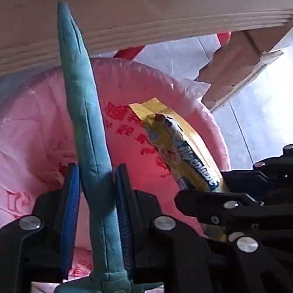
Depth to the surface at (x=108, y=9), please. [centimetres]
14.6 centimetres.

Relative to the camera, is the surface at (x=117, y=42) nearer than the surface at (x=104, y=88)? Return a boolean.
True

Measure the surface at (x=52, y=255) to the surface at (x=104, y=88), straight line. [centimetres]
26.5 centimetres.

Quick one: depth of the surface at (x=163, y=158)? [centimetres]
17.6 centimetres.

